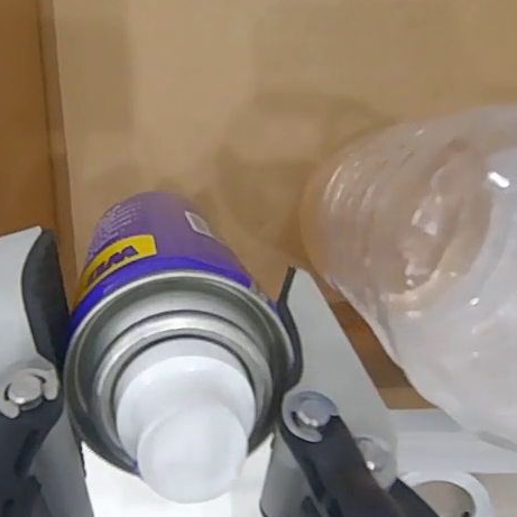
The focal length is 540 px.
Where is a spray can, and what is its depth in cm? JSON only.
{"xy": [176, 366], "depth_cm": 9.5}
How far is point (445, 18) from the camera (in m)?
0.198
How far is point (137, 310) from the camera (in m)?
0.104
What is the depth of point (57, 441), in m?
0.092
